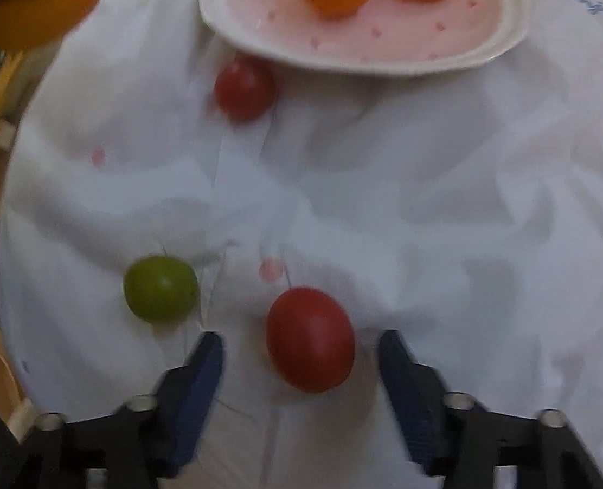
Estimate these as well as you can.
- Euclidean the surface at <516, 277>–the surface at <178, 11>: 242 millimetres
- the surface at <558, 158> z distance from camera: 127 millimetres
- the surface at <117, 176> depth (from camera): 162 millimetres
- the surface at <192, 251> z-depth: 147 millimetres
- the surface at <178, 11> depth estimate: 169 millimetres
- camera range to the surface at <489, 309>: 115 millimetres
